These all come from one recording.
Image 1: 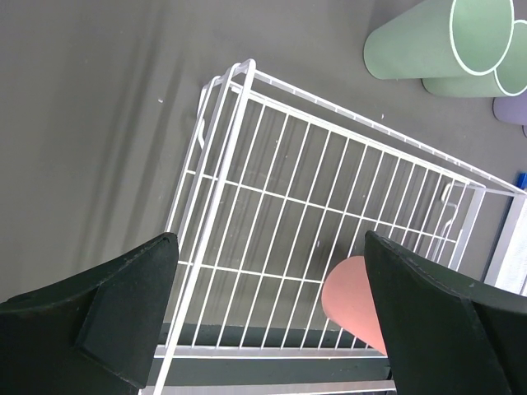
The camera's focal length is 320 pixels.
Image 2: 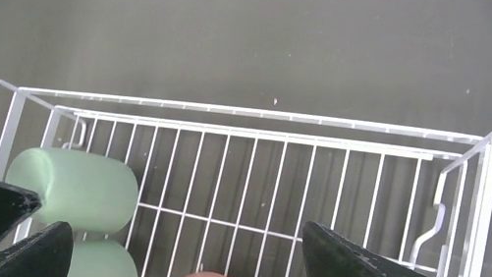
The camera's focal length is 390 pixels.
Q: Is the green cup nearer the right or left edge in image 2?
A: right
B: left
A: B: left
